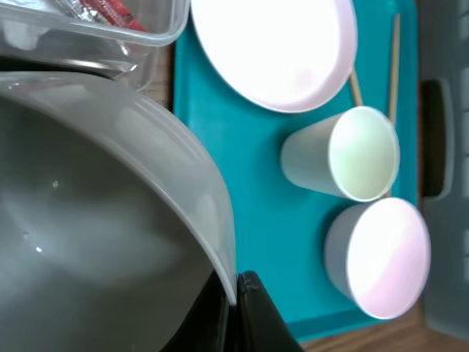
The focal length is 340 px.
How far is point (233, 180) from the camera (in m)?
0.310
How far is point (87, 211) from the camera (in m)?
0.146
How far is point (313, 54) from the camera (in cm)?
35.1
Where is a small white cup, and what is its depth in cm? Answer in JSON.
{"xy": [331, 152], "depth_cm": 25.4}
